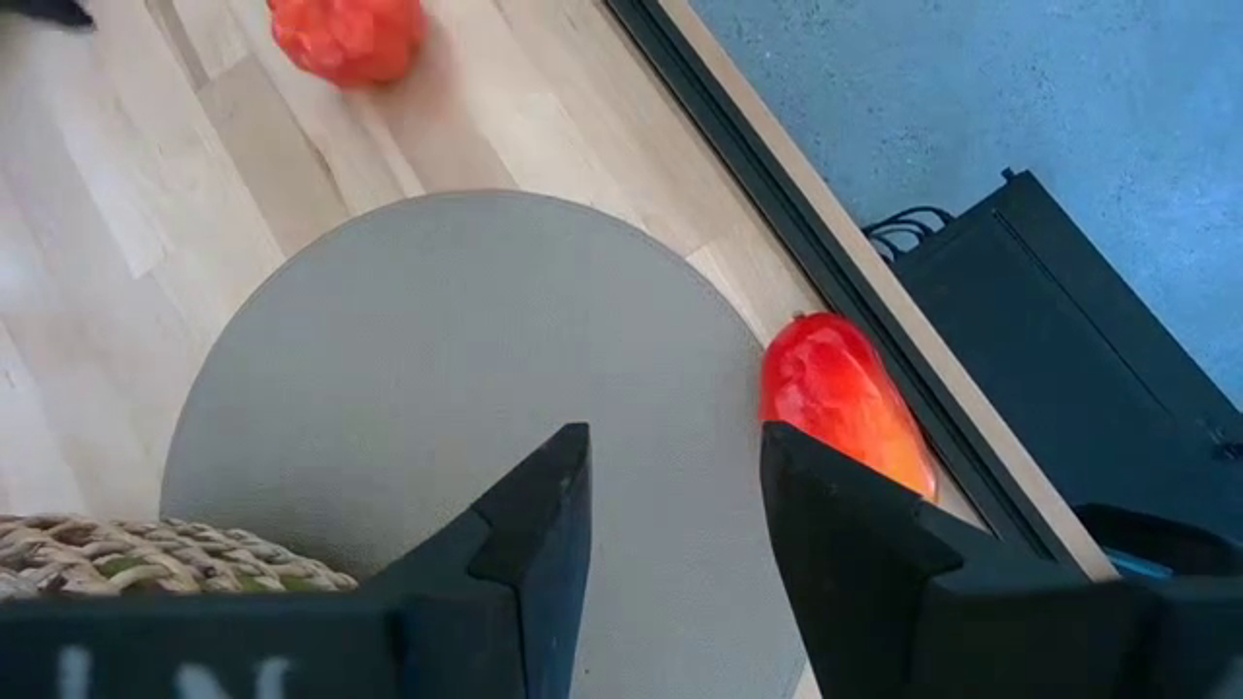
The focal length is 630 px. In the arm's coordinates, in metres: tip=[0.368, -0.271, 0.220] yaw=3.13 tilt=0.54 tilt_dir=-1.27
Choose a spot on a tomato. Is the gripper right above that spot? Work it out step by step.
Tomato: at (346, 39)
Where the gripper would land: (714, 445)
Offset right in the picture: about -0.186 m
Offset up in the picture: about 0.212 m
Picture right, in the arm's axes = (cos(yaw), sin(yaw)) = (cos(3.13), sin(3.13)) = (-1.000, 0.012)
Picture up, in the arm's axes = (-sin(yaw), cos(yaw)) = (-0.012, -1.000)
Move = offset right * picture right + offset up * picture up = -0.186 * (-1.000, 0.012) + 0.212 * (-0.012, -1.000) = (0.183, -0.214) m
Target = tip + move = (0.368, -0.271) + (0.183, -0.214) = (0.551, -0.485) m
Length of the move = sqrt(0.183^2 + (-0.214)^2) = 0.282 m
Lined up (within 0.02 m)? 0.282 >= 0.02, so no
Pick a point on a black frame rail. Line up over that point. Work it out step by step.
Black frame rail: at (1007, 511)
Where the gripper would land: (714, 445)
Offset right in the picture: about 0.134 m
Offset up in the picture: about -0.031 m
Picture right, in the arm's axes = (cos(yaw), sin(yaw)) = (cos(3.13), sin(3.13)) = (-1.000, 0.012)
Picture up, in the arm's axes = (-sin(yaw), cos(yaw)) = (-0.012, -1.000)
Move = offset right * picture right + offset up * picture up = 0.134 * (-1.000, 0.012) + (-0.031) * (-0.012, -1.000) = (-0.134, 0.033) m
Target = tip + move = (0.368, -0.271) + (-0.134, 0.033) = (0.234, -0.238) m
Length of the move = sqrt((-0.134)^2 + 0.033^2) = 0.138 m
Lined up before moving (within 0.02 m)? 0.138 >= 0.02, so no
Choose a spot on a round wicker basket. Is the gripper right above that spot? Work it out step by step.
Round wicker basket: at (70, 554)
Where the gripper would land: (714, 445)
Offset right in the picture: about -0.243 m
Offset up in the picture: about -0.043 m
Picture right, in the arm's axes = (cos(yaw), sin(yaw)) = (cos(3.13), sin(3.13)) = (-1.000, 0.012)
Picture up, in the arm's axes = (-sin(yaw), cos(yaw)) = (-0.012, -1.000)
Move = offset right * picture right + offset up * picture up = -0.243 * (-1.000, 0.012) + (-0.043) * (-0.012, -1.000) = (0.244, 0.040) m
Target = tip + move = (0.368, -0.271) + (0.244, 0.040) = (0.612, -0.231) m
Length of the move = sqrt(0.244^2 + 0.040^2) = 0.247 m
Lined up (within 0.02 m)? 0.247 >= 0.02, so no
